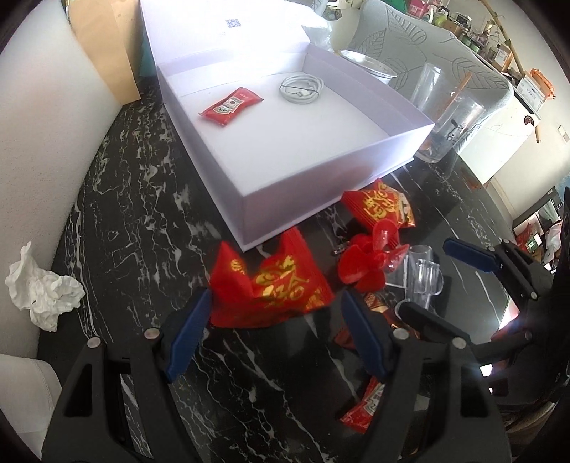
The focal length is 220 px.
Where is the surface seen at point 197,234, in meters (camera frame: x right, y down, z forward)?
(-0.057, 0.004, 0.149)

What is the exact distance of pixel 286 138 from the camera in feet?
0.657

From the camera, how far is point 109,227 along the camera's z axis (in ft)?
0.463

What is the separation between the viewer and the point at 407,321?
11.8 cm

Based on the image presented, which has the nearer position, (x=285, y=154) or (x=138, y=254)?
(x=138, y=254)

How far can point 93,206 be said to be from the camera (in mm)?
147

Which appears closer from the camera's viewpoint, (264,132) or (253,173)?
(253,173)

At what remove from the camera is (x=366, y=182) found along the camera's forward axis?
184 mm

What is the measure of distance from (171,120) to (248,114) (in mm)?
89

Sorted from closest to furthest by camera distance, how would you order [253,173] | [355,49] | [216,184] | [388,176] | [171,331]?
1. [171,331]
2. [216,184]
3. [253,173]
4. [388,176]
5. [355,49]

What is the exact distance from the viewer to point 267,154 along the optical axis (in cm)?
18.8

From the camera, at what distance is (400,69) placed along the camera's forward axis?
367 millimetres

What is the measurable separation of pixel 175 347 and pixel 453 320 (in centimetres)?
21.1

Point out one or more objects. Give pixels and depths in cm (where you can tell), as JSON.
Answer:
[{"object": "coiled white cable", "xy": [301, 89]}, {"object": "crumpled tissue", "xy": [39, 289]}, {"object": "ketchup sachet", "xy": [232, 107], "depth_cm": 20.3}, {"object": "open white box", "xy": [321, 171], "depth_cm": 11.7}]

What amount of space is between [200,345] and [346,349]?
94mm

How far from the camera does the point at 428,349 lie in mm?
61

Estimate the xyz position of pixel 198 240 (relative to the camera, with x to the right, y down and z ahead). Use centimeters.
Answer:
(-5.6, 0.8, 14.7)

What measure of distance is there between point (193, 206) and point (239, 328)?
95 millimetres
